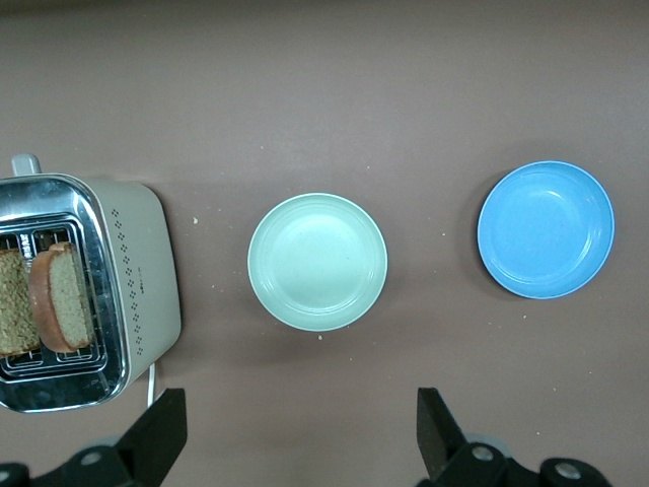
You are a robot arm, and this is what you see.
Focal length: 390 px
- The green plate at pixel column 316, row 253 is where the toaster has to end up. Which way does it move, left or right?
A) left
B) right
- B) right
- compared to the green plate at pixel column 316, row 253, is the bread slice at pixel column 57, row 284 closer to or farther from the camera?
A) closer
B) farther
- A) closer
- The gripper won't move. Which way, right or left in this image, does the bread slice have to travel to get in line with it?
A) right
B) left
- A) right
